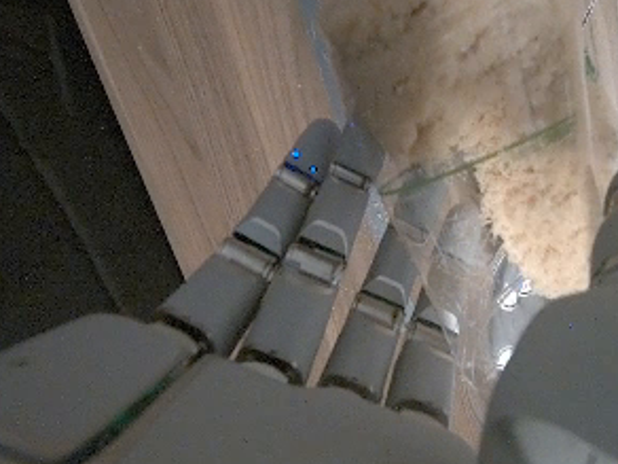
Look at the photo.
[request] Estimate the camera's range to point [208, 11]. In m, please. Reply in plain English.
[reply] The depth is 0.462 m.
[request] Estimate the camera's range to point [94, 79]. In m, please. Reply in plain English.
[reply] The depth is 0.575 m.
[request] Estimate the camera's range to point [195, 70]. In m, please. Reply in plain English.
[reply] The depth is 0.491 m.
[request] Estimate the camera's range to point [204, 94]. In m, please. Reply in plain English.
[reply] The depth is 0.493 m.
[request] Estimate the camera's range to point [58, 297]. In m, please. Reply in plain English.
[reply] The depth is 0.498 m.
